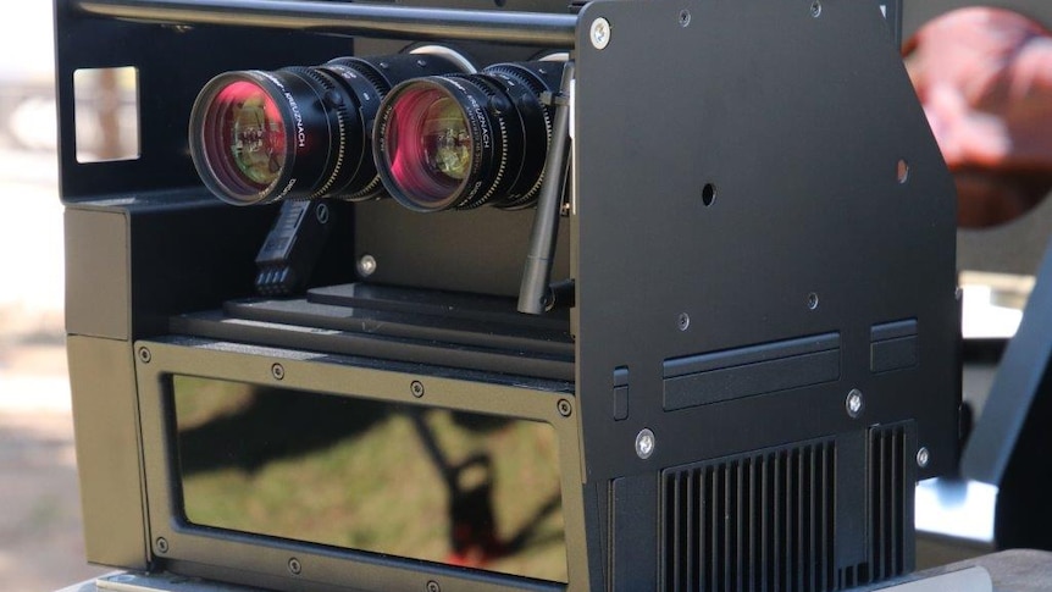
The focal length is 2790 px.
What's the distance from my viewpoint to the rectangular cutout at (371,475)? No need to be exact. 107 centimeters.
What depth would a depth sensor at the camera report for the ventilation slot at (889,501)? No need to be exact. 111 centimeters.
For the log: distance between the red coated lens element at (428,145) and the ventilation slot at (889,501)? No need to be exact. 24 centimeters.
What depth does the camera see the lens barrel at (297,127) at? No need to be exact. 104 centimeters.
